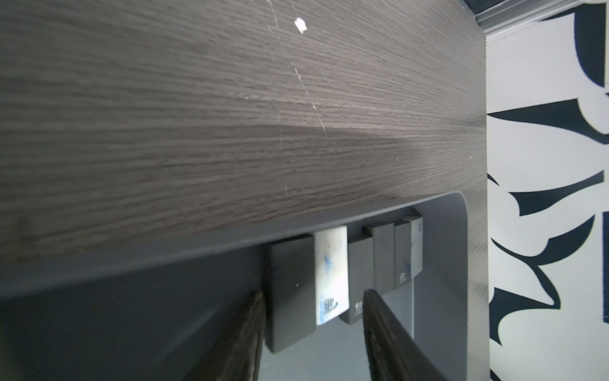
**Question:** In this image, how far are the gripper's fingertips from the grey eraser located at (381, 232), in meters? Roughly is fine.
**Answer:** Around 0.07 meters, I'd say.

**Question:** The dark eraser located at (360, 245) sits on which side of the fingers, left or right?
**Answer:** right

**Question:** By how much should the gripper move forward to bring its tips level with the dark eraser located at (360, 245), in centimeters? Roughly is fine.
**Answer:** I'd say 3 centimeters.

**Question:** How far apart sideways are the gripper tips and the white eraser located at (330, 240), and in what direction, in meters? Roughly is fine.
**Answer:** Estimate: 0.01 meters right.

